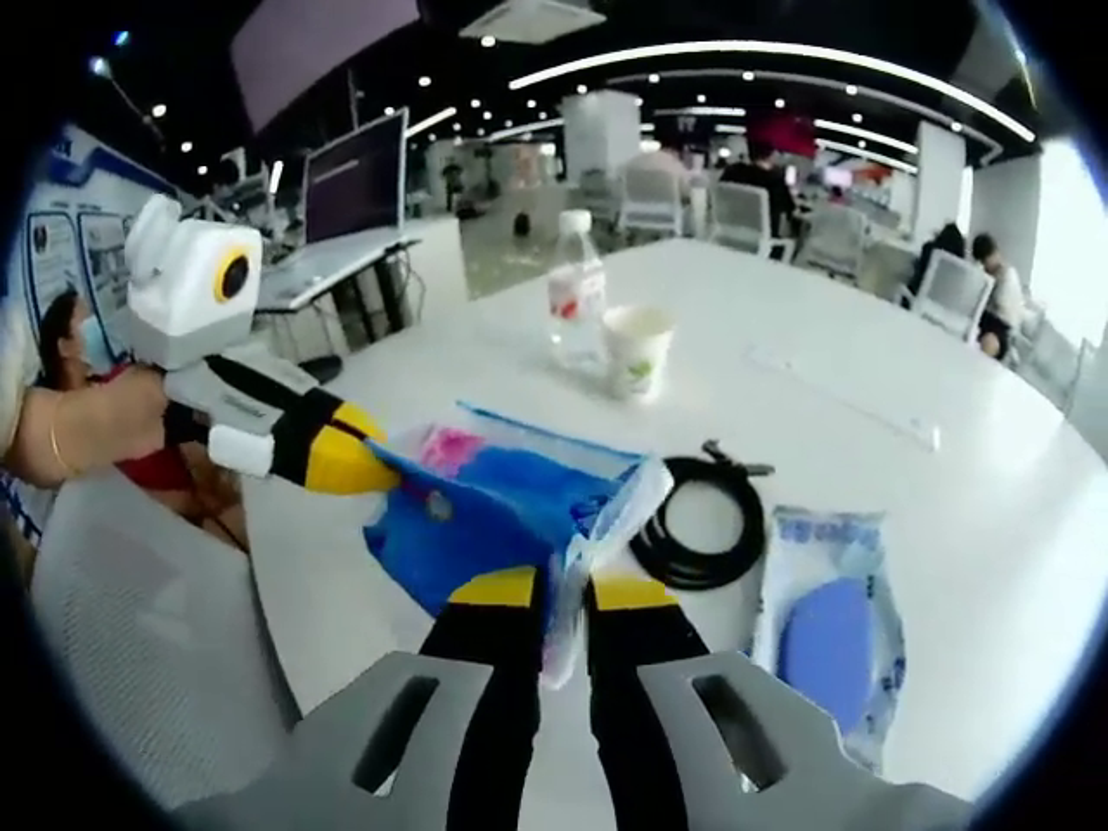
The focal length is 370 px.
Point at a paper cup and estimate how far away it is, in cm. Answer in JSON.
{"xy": [644, 364], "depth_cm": 33.1}
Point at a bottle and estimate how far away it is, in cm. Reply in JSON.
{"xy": [575, 281], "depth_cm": 35.6}
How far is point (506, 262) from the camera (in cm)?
365.7
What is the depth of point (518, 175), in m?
4.456
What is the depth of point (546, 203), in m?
3.929
